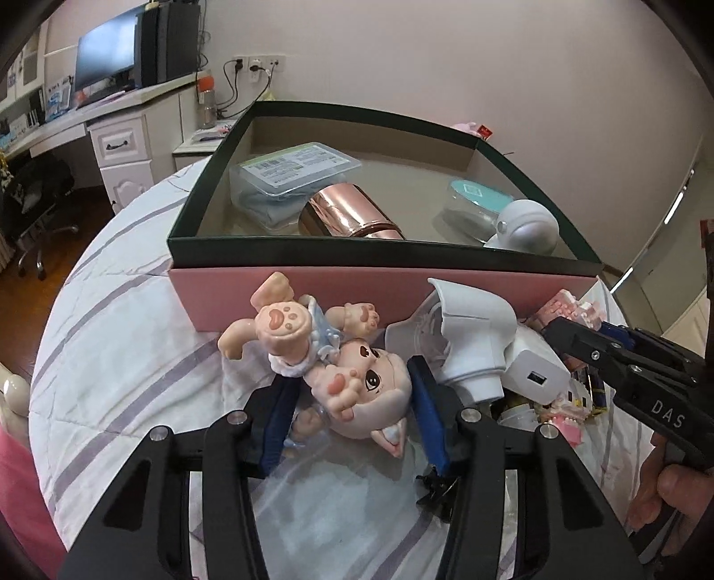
1. Where along the depth axis is the surface at (423, 117), counting from the camera? (in inches) Just the number.
43.7
2. Which one is less deep in the scene, the surface at (278, 514) or the surface at (205, 321)?
surface at (278, 514)
3. Is the surface at (487, 135) more remote from the camera than the surface at (551, 340)? Reply YES or NO.
YES
4. Depth of the surface at (425, 355) from the viewer? (in inches) Just the number.
4.8
5. Give the depth of the surface at (231, 267) relative to the camera. (in inches) Just the number.
3.9
